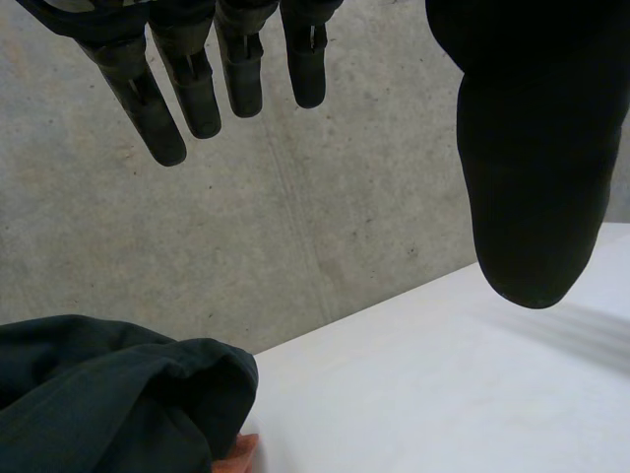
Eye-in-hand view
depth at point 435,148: 31.8 inches
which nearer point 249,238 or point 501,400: point 501,400
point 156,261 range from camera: 26.0 inches
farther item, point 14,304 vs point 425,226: point 425,226
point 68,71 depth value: 23.6 inches
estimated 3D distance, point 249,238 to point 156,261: 6.5 inches
